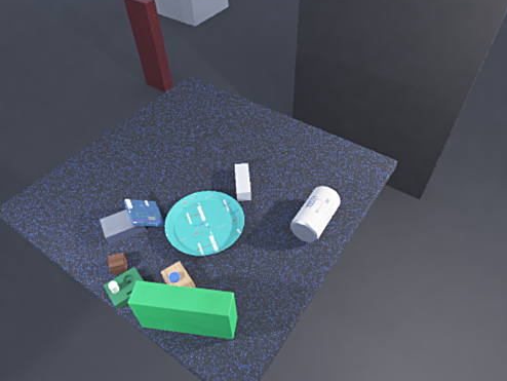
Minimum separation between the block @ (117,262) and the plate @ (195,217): 9.5 centimetres
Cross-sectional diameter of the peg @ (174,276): 2.1 centimetres
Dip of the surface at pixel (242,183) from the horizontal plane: 0 deg
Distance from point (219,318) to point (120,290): 23.6 centimetres
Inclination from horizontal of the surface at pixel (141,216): 35 deg
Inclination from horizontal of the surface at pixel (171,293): 0 deg
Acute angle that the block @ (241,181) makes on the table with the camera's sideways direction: 85 deg
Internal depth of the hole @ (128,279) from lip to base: 0.5 centimetres
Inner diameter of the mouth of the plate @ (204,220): 17.7 centimetres
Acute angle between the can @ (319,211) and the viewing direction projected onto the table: 35 deg
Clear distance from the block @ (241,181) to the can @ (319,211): 12.8 centimetres
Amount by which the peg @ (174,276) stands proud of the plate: 0.8 centimetres
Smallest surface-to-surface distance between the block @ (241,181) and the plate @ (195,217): 1.1 centimetres
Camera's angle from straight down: 41 deg
